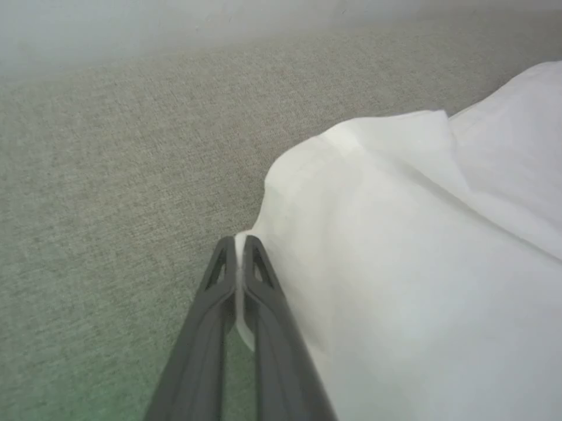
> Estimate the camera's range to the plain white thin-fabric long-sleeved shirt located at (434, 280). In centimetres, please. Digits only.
12.9
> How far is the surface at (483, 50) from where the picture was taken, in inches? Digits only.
10.4
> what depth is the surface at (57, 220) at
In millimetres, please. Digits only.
105
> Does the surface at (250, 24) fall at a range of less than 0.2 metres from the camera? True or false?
false
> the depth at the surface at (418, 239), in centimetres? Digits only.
13.7
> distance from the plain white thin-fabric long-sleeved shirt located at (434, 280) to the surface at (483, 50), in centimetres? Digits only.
24.9
